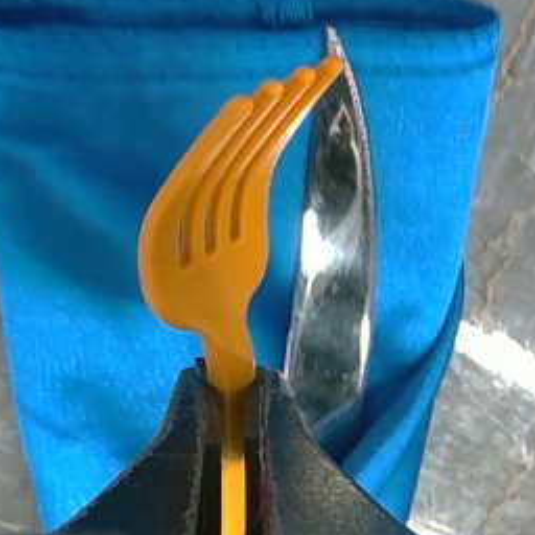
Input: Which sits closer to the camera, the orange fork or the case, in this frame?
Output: orange fork
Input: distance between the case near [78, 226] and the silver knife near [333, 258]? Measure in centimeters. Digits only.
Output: 5
